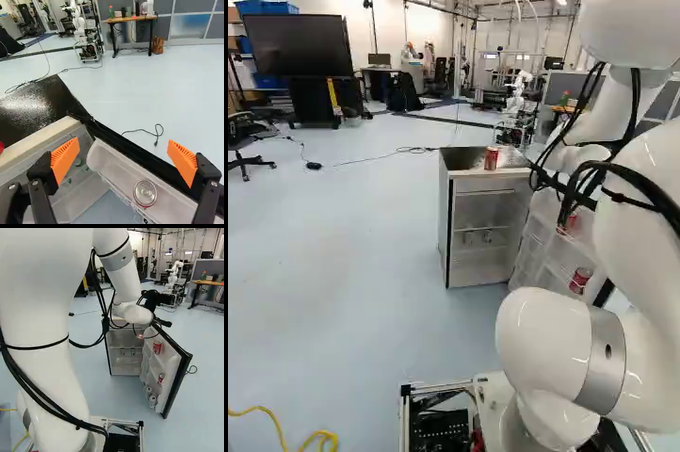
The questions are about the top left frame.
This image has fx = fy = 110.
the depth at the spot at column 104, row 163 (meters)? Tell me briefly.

Along the camera's viewing axis, the spot at column 104, row 163 is 0.37 metres out.

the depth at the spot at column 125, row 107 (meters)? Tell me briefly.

Along the camera's viewing axis, the spot at column 125, row 107 is 1.53 metres out.

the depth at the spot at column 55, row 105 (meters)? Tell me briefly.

Along the camera's viewing axis, the spot at column 55, row 105 is 0.42 metres out.

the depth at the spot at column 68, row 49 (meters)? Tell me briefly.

Along the camera's viewing axis, the spot at column 68, row 49 is 3.86 metres out.

